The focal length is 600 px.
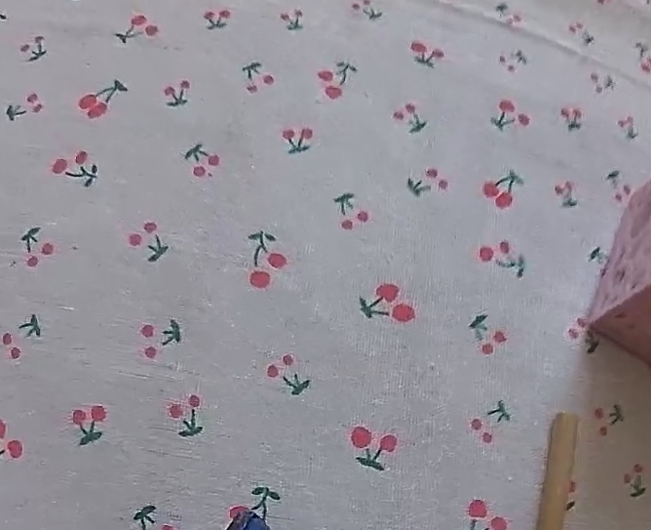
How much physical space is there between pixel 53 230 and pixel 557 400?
0.18 metres

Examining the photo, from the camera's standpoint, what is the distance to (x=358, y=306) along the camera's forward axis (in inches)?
7.42

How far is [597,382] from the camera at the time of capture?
0.629ft

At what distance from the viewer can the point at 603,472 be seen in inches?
7.05

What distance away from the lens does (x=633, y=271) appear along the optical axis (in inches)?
7.10

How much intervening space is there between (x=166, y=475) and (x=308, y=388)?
0.05 m

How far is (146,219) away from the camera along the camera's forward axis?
189mm

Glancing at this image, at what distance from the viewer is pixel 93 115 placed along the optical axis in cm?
20.1

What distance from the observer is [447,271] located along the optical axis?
0.650ft

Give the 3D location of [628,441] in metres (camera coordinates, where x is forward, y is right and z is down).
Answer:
(0.185, 0.105, 0.061)

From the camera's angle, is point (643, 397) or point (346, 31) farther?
point (346, 31)

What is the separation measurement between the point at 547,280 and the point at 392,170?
0.07 m

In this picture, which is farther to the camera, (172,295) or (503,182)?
(503,182)

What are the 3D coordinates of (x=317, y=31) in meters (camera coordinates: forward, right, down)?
(0.229, -0.007, -0.093)

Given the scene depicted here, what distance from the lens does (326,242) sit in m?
0.20

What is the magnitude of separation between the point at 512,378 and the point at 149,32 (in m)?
0.19

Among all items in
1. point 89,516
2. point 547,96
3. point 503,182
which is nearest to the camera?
point 89,516

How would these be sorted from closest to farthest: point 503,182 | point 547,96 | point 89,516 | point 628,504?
point 89,516, point 628,504, point 503,182, point 547,96

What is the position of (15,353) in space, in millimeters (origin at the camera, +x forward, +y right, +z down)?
(167, -97, 22)

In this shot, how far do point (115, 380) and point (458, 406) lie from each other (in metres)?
0.11

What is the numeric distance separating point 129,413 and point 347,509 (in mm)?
70

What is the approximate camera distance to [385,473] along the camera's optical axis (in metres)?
0.17

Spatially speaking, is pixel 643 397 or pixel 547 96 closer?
pixel 643 397
